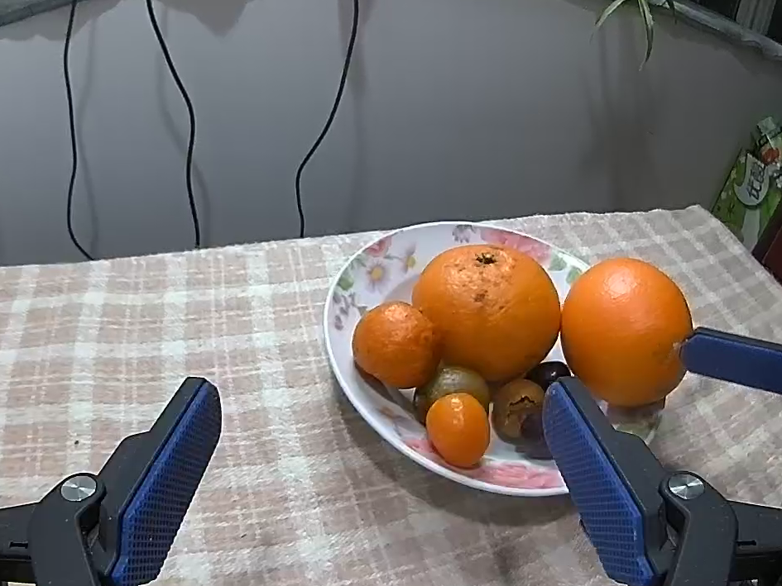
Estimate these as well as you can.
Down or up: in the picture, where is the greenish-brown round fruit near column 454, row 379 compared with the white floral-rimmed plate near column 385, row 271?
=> down
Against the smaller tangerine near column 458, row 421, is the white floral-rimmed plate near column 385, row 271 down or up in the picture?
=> up
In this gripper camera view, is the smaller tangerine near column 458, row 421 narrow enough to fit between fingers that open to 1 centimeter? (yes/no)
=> no
